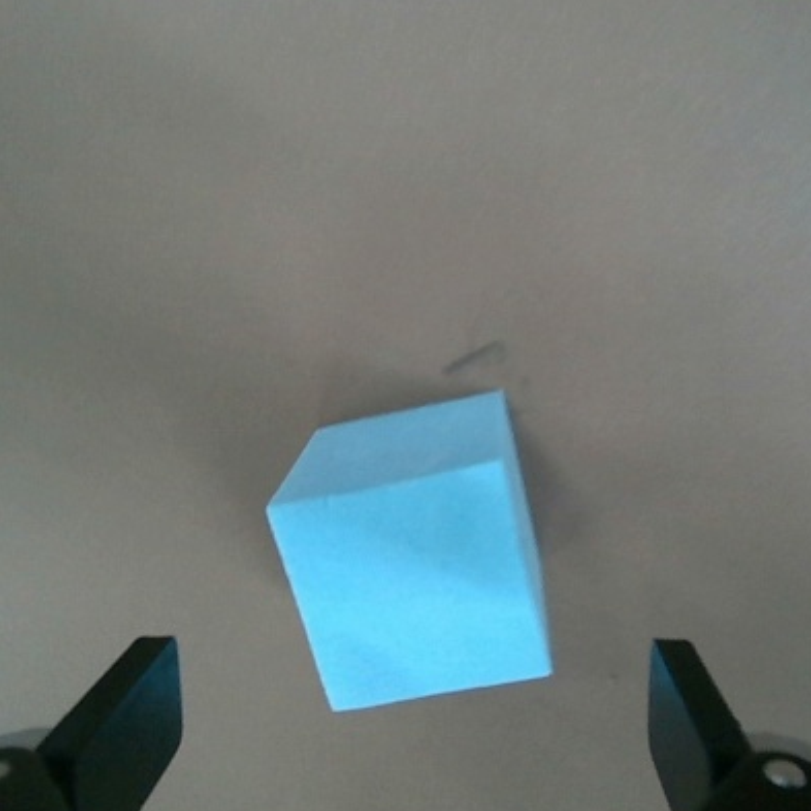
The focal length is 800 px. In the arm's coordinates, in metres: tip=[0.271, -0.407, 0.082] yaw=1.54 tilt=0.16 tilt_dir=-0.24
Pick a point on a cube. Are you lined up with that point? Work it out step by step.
Cube: at (401, 518)
Going straight down, the gripper lands at: (426, 608)
Offset right in the picture ≈ -0.006 m
Offset up in the picture ≈ 0.024 m
Picture right, in the arm's axes = (cos(yaw), sin(yaw)) = (cos(1.54), sin(1.54)) = (0.031, 1.000)
Picture up, in the arm's axes = (-sin(yaw), cos(yaw)) = (-1.000, 0.031)
Move = offset right × picture right + offset up × picture up = -0.006 × (0.031, 1.000) + 0.024 × (-1.000, 0.031) = (-0.024, -0.005) m
New position = tip + move = (0.271, -0.407) + (-0.024, -0.005) = (0.247, -0.412) m
Length of the move = √((-0.024)² + (-0.005)²) = 0.025 m
Lined up (within 0.02 m)? 0.025 ≥ 0.02, so no
